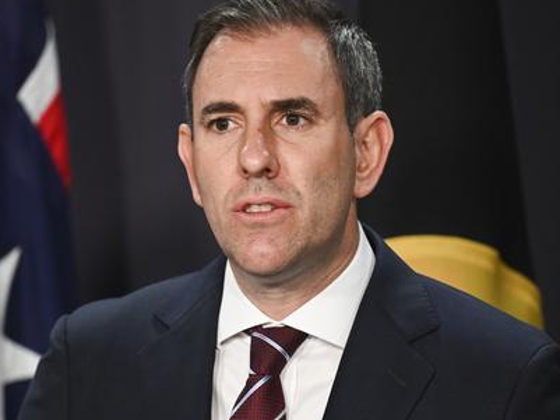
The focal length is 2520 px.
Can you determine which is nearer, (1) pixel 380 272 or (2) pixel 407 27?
(1) pixel 380 272

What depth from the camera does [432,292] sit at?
3.40m

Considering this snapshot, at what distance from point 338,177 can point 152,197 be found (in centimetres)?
271

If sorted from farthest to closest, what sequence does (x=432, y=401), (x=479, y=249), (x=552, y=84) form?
(x=552, y=84) → (x=479, y=249) → (x=432, y=401)

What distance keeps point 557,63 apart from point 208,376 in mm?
2277

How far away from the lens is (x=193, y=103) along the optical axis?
137 inches

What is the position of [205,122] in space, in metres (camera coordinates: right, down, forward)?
(-0.10, -0.12, 3.34)

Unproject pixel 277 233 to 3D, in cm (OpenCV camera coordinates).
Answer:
(0, 3, 319)

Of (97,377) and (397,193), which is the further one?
(397,193)

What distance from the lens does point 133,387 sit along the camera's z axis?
3404 millimetres

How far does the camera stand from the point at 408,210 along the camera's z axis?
4.59 m

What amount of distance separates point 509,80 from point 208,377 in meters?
1.69

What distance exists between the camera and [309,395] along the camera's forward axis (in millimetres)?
3267

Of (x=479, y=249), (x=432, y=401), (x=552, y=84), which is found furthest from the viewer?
(x=552, y=84)

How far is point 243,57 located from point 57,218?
2008 millimetres

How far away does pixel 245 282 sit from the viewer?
337 centimetres

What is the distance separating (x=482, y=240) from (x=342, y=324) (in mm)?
1294

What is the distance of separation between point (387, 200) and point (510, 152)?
0.79 ft

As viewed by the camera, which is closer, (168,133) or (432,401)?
(432,401)

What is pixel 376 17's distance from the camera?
4.66 m

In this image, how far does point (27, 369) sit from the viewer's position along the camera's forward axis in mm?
5152

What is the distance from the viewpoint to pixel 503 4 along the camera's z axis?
5452mm

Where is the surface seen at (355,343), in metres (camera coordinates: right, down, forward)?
(0.10, 0.17, 3.22)
